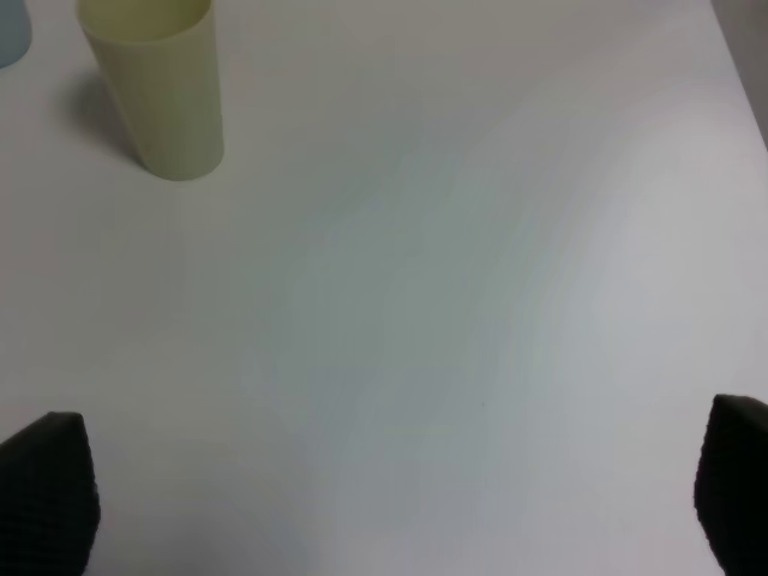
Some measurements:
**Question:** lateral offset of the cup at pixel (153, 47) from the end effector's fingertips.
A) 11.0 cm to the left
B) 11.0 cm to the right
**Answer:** A

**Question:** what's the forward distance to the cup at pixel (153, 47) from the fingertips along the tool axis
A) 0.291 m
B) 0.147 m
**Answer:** A

